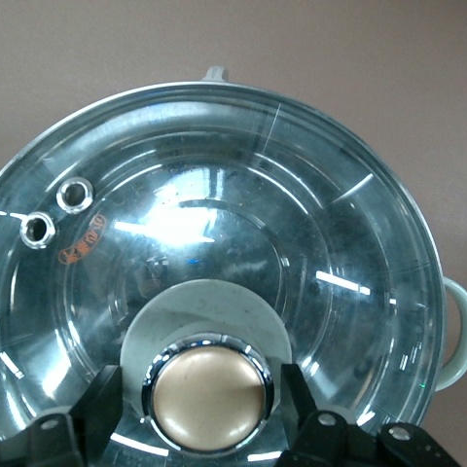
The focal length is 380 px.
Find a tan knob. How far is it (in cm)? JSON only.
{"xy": [209, 391], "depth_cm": 12.9}
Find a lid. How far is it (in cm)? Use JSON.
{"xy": [168, 185], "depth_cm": 20.3}
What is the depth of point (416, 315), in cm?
19.9
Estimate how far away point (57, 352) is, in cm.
20.4
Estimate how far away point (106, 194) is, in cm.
19.2
